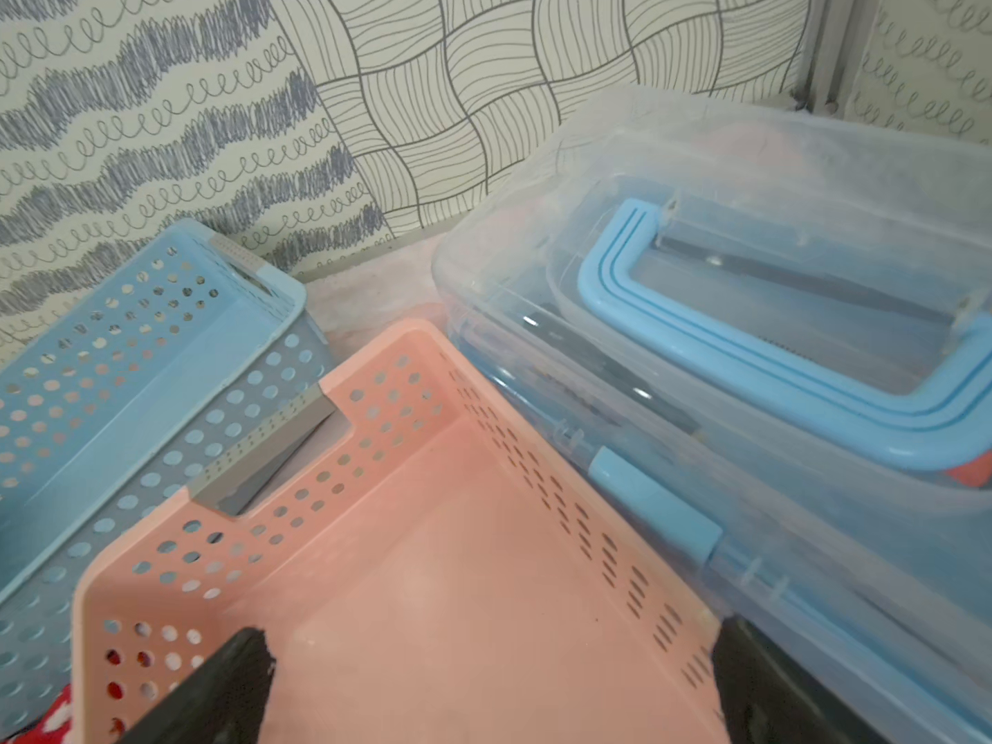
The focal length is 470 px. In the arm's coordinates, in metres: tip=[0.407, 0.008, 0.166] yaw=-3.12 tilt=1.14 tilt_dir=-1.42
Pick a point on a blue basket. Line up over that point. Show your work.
Blue basket: pixel (194, 342)
Going straight down, the gripper lands at: (575, 715)
Offset right in the image ~ -0.320 m
Offset up in the image ~ 0.272 m
Image right, in the arm's axes = (cos(yaw), sin(yaw)) = (cos(-3.12), sin(-3.12)) = (-1.000, -0.022)
Image up, in the arm's axes = (-sin(yaw), cos(yaw)) = (0.022, -1.000)
Move = offset right * image right + offset up * image up = -0.320 * (-1.000, -0.022) + 0.272 * (0.022, -1.000) = (0.326, -0.265) m
New position = tip + move = (0.407, 0.008) + (0.326, -0.265) = (0.733, -0.257) m
Distance to move = sqrt(0.326**2 + (-0.265)**2) = 0.420 m
Lined up before moving (within 0.02 m)? 0.420 >= 0.02, so no
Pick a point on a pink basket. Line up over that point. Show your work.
Pink basket: pixel (489, 639)
Going straight down, the gripper lands at: (575, 715)
Offset right in the image ~ -0.039 m
Offset up in the image ~ 0.030 m
Image right, in the arm's axes = (cos(yaw), sin(yaw)) = (cos(-3.12), sin(-3.12)) = (-1.000, -0.022)
Image up, in the arm's axes = (-sin(yaw), cos(yaw)) = (0.022, -1.000)
Move = offset right * image right + offset up * image up = -0.039 * (-1.000, -0.022) + 0.030 * (0.022, -1.000) = (0.040, -0.029) m
New position = tip + move = (0.407, 0.008) + (0.040, -0.029) = (0.447, -0.021) m
Distance to move = sqrt(0.040**2 + (-0.029)**2) = 0.049 m
Lined up before moving (within 0.02 m)? 0.049 >= 0.02, so no
